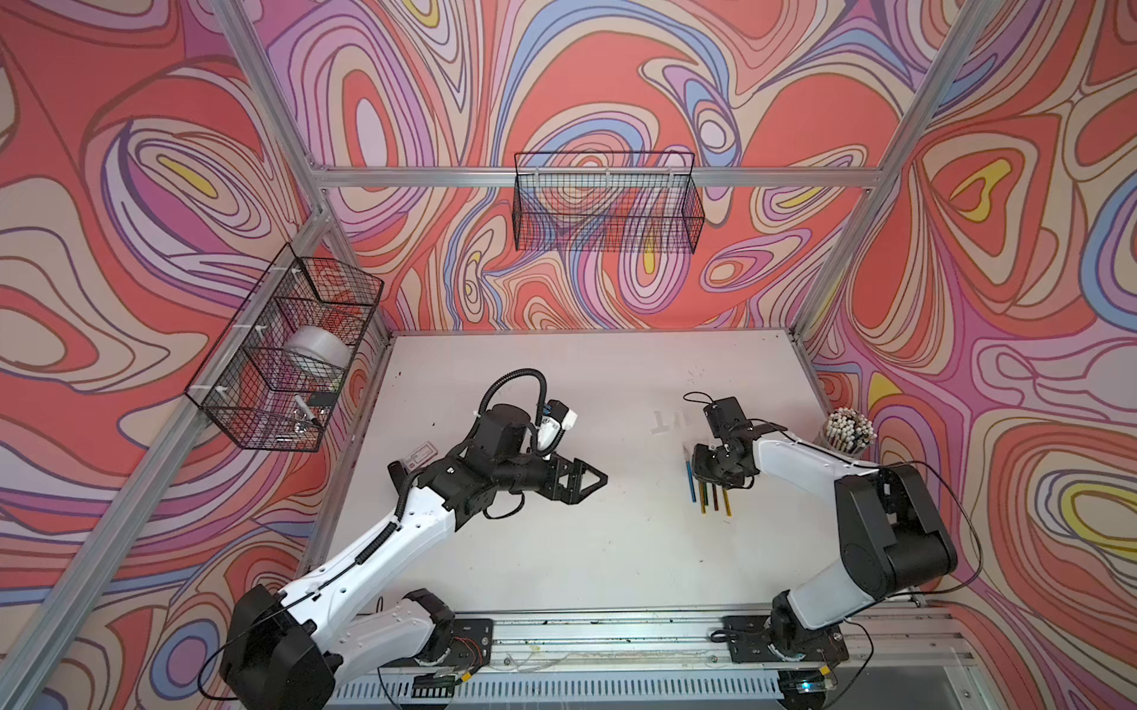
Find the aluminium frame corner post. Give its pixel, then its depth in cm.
(383, 328), 122.3 cm
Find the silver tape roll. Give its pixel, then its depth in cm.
(324, 354), 73.9 cm
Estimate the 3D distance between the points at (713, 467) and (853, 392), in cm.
47.5
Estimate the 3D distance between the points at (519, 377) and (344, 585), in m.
0.298
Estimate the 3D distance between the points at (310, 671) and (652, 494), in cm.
66.7
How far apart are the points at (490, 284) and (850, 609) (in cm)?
98.6
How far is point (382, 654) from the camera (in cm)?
55.0
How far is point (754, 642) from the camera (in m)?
0.746
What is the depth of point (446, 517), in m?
0.511
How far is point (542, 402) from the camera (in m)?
0.657
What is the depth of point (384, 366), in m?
1.165
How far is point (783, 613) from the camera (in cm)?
66.7
